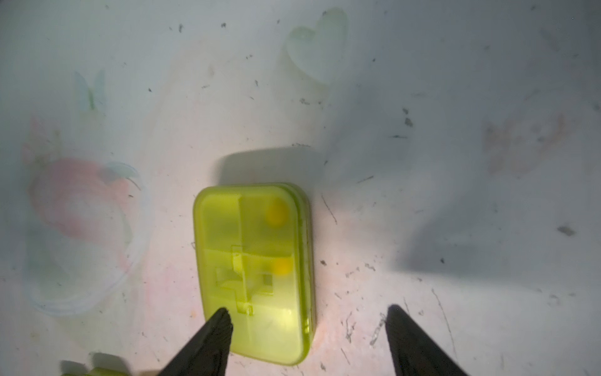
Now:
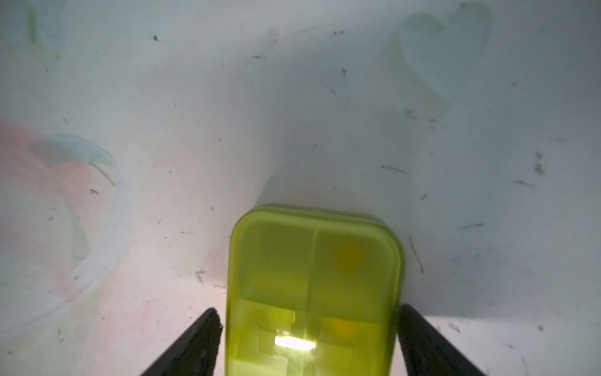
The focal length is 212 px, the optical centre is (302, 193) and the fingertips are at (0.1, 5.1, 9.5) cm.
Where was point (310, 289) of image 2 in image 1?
[243, 240]
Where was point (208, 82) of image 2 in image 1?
[180, 110]
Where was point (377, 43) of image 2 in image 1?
[273, 57]
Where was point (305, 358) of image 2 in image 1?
[246, 289]
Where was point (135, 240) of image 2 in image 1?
[155, 225]
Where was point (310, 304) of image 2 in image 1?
[244, 249]
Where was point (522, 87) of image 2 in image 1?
[379, 61]
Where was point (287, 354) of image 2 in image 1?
[234, 286]
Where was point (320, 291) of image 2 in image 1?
[249, 238]
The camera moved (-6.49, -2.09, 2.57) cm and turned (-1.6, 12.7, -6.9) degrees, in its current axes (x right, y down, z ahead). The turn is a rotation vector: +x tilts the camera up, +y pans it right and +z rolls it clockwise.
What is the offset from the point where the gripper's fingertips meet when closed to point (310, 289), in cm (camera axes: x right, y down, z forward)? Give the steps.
Match in image 1: (243, 240)
Lens distortion: small
Without the rotation = (243, 240) rotated by (1.6, -12.7, 6.9) degrees = (183, 227)
Disparity in x = 183 − 310 = -127 px
Pixels from centre = 183 − 302 = -119 px
Depth = (focal length × move right − pixels from centre × move ahead) ÷ disparity = (212 × (-6.49) − (-119) × 2.57) ÷ (-127) = (-1375.88 − (-305.83)) ÷ (-127) = -1070.05 ÷ (-127) = 8.4 cm
Right of the camera ≈ 0.3 cm
Down from the camera ≈ 3.6 cm
From the fingertips = (right, down, depth) − fingertips = (0.3, 3.6, 8.4) − (0.1, 5.1, 9.5) = (0.2, -1.5, -1.1) cm
Between the fingers? no
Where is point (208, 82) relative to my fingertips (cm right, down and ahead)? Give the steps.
Match in image 1: (180, 110)
Lens distortion: small
Without the rotation = (180, 110) rotated by (1.6, -12.7, 6.9) degrees = (119, 68)
Disparity in x = 119 − 208 = -89 px
Pixels from centre = 119 − 302 = -183 px
Depth = (focal length × move right − pixels from centre × move ahead) ÷ disparity = (212 × (-6.49) − (-183) × 2.57) ÷ (-89) = (-1375.88 − (-470.31)) ÷ (-89) = -905.57 ÷ (-89) = 10.2 cm
Right of the camera ≈ -4.5 cm
Down from the camera ≈ -5.0 cm
From the fingertips = (right, down, depth) − fingertips = (-4.5, -5.0, 10.2) − (0.1, 5.1, 9.5) = (-4.6, -10.1, 0.7) cm
Between the fingers? no
